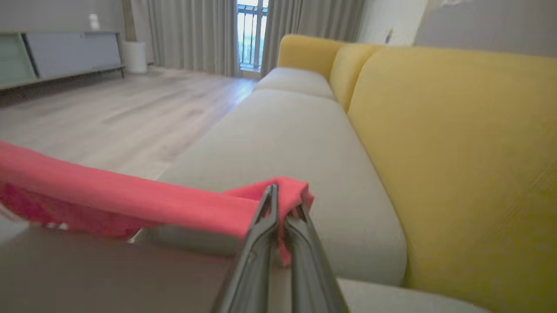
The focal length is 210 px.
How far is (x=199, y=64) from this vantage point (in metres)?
3.324

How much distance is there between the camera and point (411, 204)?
1.558ft

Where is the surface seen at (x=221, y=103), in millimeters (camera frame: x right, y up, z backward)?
(-560, 697, -2106)

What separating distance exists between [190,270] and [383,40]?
2.258 metres

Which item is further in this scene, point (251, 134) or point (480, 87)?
point (251, 134)

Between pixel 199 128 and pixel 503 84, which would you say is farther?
pixel 199 128

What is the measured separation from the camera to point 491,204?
308 millimetres

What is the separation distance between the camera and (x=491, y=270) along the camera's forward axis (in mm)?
327

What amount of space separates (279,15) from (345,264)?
3.394 meters

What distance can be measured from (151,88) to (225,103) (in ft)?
2.839

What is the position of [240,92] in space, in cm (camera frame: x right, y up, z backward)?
(-45.0, 96.9, -255.0)

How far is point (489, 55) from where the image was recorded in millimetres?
455

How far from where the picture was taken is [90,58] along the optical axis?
1.971 meters

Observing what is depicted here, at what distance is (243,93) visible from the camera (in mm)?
2526

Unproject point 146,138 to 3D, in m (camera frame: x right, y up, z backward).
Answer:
(-0.816, 0.217, -1.315)

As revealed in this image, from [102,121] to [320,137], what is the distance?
60.89 inches

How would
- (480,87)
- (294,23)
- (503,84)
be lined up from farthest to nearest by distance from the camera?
(294,23)
(480,87)
(503,84)

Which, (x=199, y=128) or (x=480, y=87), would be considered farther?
(x=199, y=128)

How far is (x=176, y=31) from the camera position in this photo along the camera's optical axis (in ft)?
10.147

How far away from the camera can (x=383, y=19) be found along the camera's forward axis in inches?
75.02

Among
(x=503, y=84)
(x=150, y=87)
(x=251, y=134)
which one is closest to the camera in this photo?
(x=503, y=84)

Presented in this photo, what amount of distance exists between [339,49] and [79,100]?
2422 mm

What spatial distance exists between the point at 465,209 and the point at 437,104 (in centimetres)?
25.5
